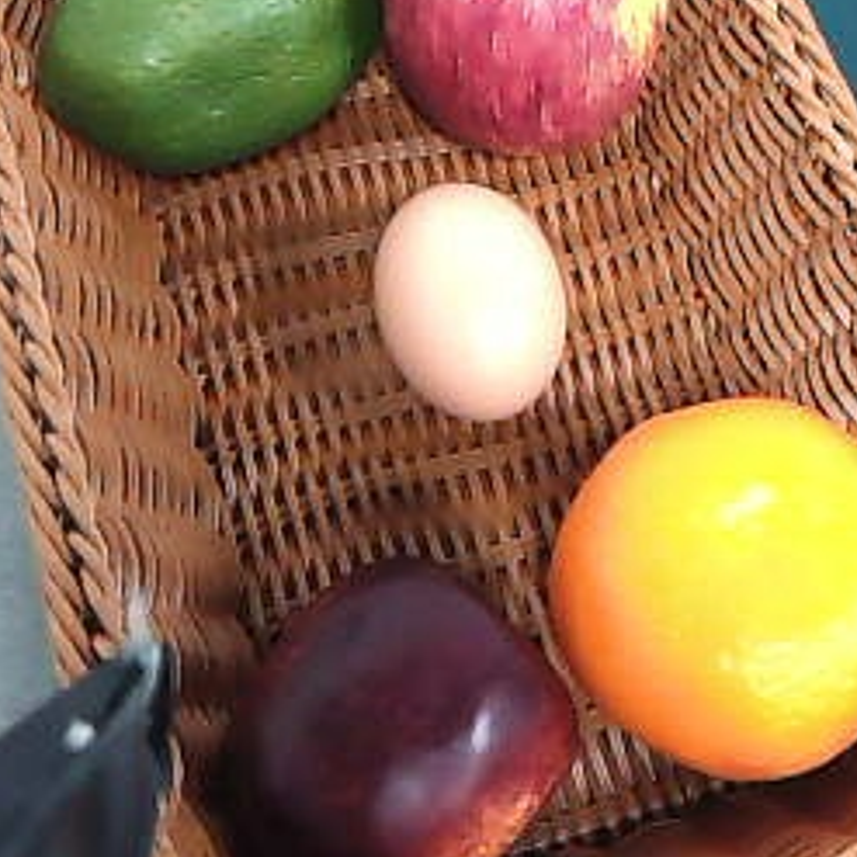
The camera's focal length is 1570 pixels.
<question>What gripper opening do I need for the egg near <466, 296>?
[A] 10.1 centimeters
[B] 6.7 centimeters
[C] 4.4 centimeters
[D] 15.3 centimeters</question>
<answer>[C]</answer>
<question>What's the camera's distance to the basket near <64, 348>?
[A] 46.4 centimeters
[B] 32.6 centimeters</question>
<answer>[B]</answer>
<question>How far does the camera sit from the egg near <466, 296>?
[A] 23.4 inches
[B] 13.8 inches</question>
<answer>[B]</answer>
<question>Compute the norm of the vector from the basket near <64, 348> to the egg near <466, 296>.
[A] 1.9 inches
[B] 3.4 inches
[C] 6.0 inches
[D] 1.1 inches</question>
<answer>[B]</answer>
